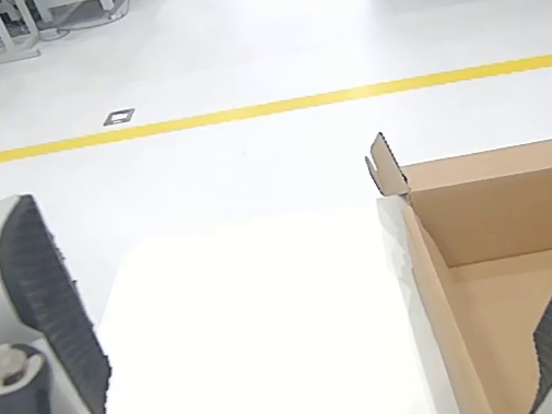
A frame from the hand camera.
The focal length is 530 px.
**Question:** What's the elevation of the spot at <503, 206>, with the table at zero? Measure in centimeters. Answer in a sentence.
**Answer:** Measured up from the table, the spot at <503, 206> is at 3.6 cm.

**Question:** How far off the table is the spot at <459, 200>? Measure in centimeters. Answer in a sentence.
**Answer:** Measured up from the table, the spot at <459, 200> is at 4.6 cm.

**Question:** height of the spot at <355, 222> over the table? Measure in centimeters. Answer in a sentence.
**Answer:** Measured up from the table, the spot at <355, 222> is at 0.0 cm.

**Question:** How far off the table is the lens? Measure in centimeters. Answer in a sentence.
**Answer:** The camera is 30.8 cm above the table.

